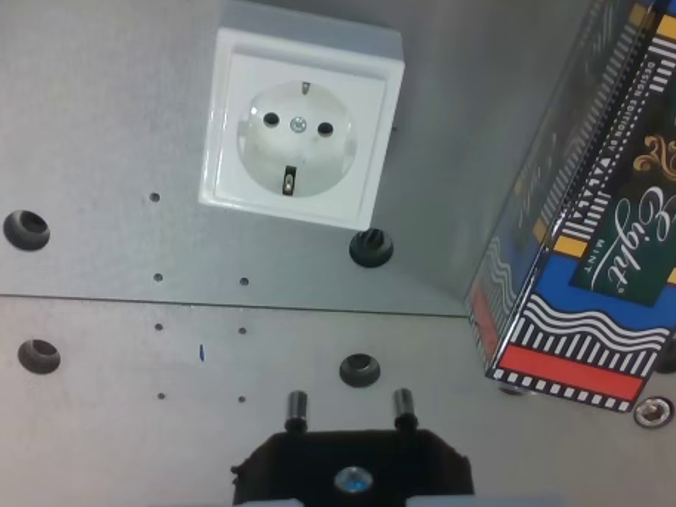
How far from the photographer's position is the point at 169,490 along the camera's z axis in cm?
42.3

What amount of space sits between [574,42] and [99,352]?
230 millimetres

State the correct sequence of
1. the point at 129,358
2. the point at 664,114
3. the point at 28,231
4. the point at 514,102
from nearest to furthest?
1. the point at 664,114
2. the point at 514,102
3. the point at 28,231
4. the point at 129,358

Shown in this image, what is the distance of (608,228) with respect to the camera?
0.301 meters

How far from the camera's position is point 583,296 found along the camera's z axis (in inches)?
12.27

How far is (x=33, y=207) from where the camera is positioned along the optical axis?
36.1cm

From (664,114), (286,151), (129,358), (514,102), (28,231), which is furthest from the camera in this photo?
(129,358)

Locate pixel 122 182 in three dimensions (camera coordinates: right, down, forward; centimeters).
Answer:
(-8.5, -2.8, 35.7)

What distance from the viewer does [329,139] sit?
0.315 meters

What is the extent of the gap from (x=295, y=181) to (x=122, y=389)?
0.145 metres

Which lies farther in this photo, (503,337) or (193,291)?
(193,291)

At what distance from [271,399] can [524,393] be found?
11.2cm

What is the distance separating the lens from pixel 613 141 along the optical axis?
0.289m

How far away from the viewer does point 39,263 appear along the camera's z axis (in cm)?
37.2

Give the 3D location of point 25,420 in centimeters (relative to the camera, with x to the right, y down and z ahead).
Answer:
(-14.0, 7.5, 40.6)

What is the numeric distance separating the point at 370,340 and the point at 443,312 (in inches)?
1.31

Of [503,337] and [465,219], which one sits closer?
[503,337]

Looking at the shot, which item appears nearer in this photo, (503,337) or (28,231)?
(503,337)

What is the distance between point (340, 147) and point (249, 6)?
0.194 feet

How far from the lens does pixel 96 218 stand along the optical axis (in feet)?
1.192

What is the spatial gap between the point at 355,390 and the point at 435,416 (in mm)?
39

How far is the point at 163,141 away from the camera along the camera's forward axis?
1.146ft

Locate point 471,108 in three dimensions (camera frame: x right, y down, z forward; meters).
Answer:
(0.050, -0.054, 0.344)
